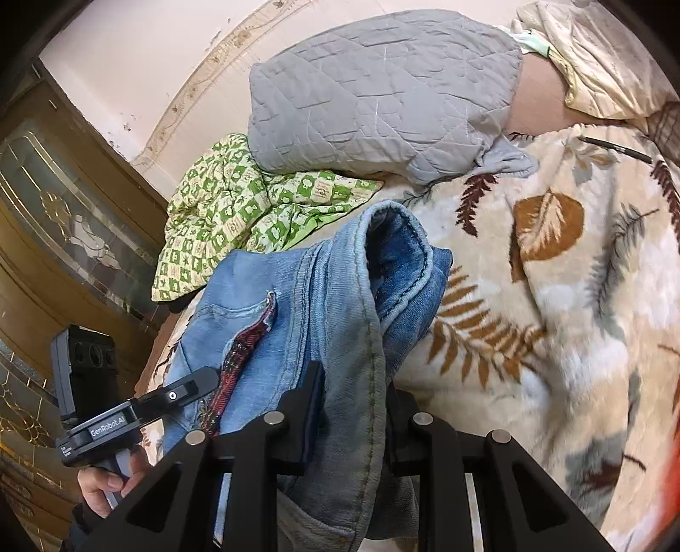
- sensor-to-surface at x=296, y=165 distance (inches): 18.7
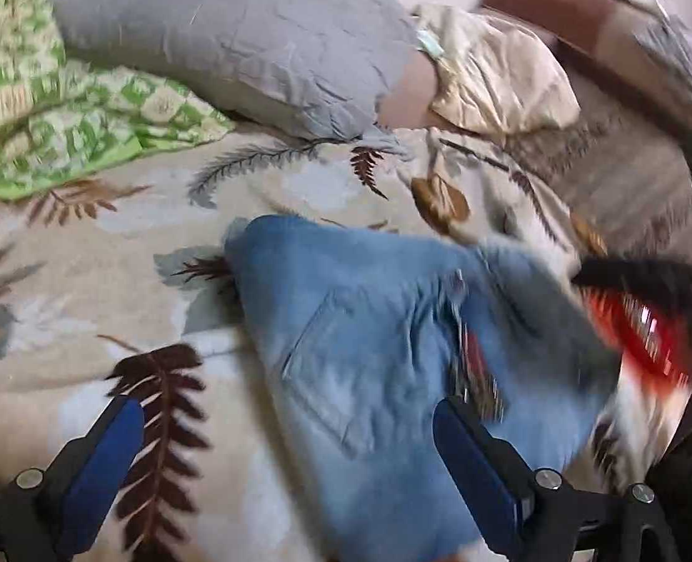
- sensor-to-surface at x=354, y=191 distance (inches): 17.9
